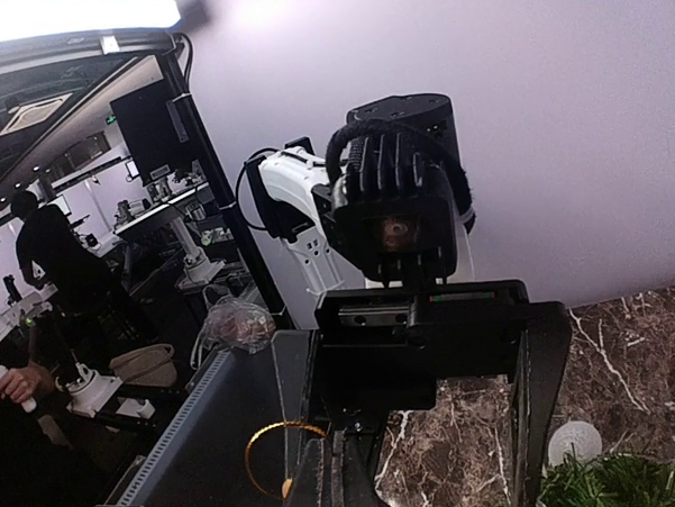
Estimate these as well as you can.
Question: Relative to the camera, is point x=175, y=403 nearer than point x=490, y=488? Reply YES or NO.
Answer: NO

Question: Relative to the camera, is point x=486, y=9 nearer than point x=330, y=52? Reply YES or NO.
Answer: YES

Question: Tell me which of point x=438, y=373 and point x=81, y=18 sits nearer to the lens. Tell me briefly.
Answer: Point x=438, y=373, I think.

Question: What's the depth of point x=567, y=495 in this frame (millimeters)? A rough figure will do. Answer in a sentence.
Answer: Point x=567, y=495 sits about 172 mm away.

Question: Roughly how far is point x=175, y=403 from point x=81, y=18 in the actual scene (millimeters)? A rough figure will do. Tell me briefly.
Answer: Roughly 818 mm in a straight line.

